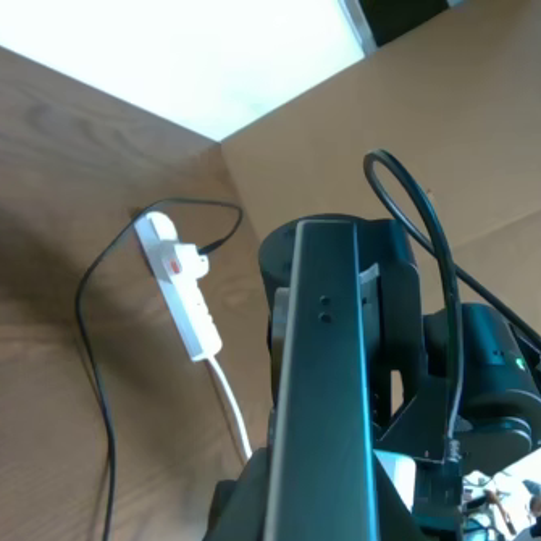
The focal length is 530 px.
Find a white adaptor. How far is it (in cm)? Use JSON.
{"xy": [180, 265], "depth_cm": 67.6}
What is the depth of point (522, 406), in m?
0.246
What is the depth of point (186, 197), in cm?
88.9
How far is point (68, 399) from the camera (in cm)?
48.0
